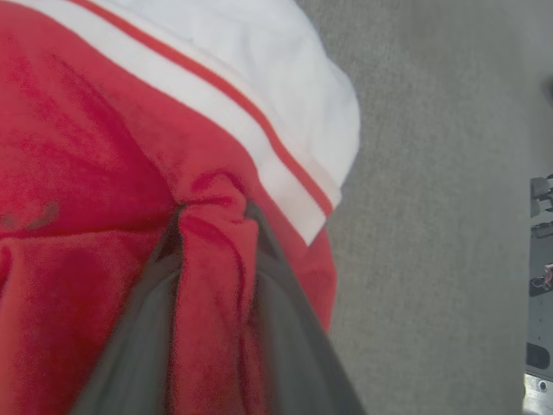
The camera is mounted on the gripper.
Query: For the log: distance between the spot at pixel (376, 80) and the spot at pixel (429, 29) (cm)? Round it.
Result: Straight line: 6 cm.
Query: Distance of the spot at pixel (376, 80) from the lens (cm)? Round it.
Result: It's about 17 cm away.
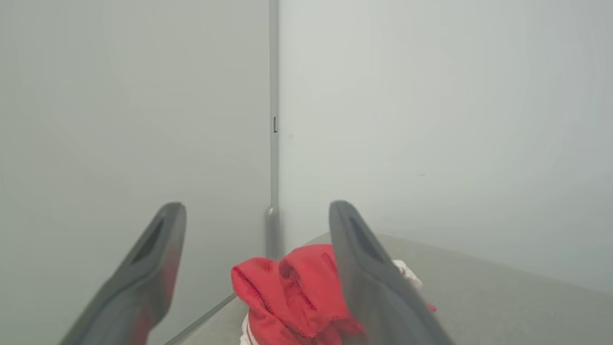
Query: For the log: distance between the spot at pixel (435, 126) and the spot at pixel (517, 73) (cm)? Round it.
Result: Straight line: 15 cm.
Query: Distance of the spot at pixel (139, 142) from the lens (cm)? Round it.
Result: It's about 54 cm away.
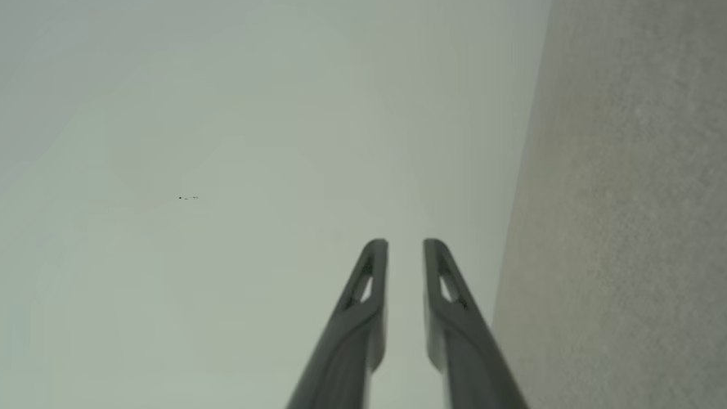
Query: For the log: distance between the spot at pixel (10, 128) and the spot at pixel (370, 224) (cm)? Round it.
Result: Straight line: 55 cm.
Query: Distance of the spot at pixel (429, 202) from the lens (cm)? Round it.
Result: It's about 68 cm away.
